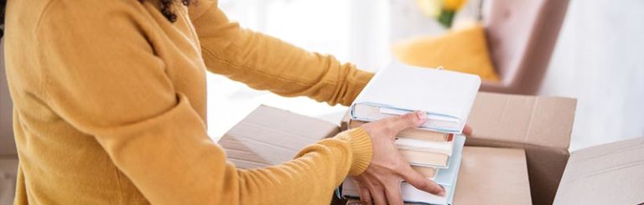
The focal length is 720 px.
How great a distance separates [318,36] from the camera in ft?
9.84

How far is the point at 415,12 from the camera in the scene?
2818mm

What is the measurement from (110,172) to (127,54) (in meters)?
0.15

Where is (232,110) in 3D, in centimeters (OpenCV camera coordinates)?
(-34, 3, 274)

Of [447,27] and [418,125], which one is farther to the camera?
[447,27]

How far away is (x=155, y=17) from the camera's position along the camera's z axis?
0.74 metres

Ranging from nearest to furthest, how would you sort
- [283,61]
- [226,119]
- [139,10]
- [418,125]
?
1. [139,10]
2. [418,125]
3. [283,61]
4. [226,119]

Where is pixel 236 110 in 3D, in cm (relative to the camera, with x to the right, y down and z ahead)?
(-32, 3, 275)

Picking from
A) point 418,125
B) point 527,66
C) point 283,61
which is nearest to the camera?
point 418,125

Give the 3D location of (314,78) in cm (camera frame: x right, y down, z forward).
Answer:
(-1, -4, 118)

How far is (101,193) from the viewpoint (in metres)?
0.79

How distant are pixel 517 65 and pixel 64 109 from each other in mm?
1594

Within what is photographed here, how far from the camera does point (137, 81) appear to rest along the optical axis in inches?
27.0

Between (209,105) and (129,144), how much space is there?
2.09 meters

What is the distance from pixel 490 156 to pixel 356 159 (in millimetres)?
317

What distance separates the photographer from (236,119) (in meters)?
2.68

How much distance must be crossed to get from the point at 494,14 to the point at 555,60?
39cm

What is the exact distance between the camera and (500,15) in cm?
226

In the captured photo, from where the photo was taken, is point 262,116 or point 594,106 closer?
point 262,116

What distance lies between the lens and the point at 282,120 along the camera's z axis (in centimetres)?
120

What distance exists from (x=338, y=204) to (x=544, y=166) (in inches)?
13.4

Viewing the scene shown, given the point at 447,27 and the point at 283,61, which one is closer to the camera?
the point at 283,61

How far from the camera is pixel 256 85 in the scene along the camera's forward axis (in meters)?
1.18
